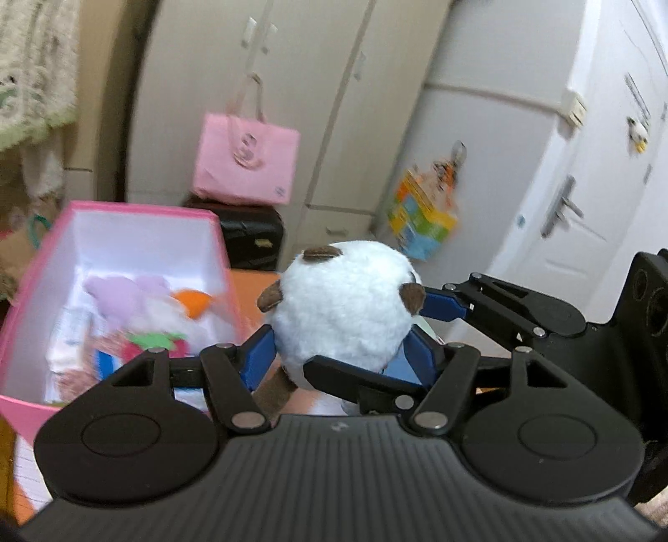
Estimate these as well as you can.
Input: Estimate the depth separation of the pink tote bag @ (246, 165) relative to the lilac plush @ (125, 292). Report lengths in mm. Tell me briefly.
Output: Estimated 617 millimeters.
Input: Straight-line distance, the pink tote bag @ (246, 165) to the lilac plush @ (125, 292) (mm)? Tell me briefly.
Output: 701 millimeters
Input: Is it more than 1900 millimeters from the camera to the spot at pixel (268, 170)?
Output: nope
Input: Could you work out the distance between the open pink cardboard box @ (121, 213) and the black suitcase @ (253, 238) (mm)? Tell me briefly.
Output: About 627 millimeters apart.
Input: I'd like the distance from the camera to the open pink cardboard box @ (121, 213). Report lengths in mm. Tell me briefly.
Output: 325 millimeters or so.
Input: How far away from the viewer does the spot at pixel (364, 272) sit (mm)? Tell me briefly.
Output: The depth is 138 millimeters.
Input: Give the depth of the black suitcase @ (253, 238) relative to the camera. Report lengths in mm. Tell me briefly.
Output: That's 951 millimeters.
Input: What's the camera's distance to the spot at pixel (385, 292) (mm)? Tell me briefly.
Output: It's about 135 millimeters away.
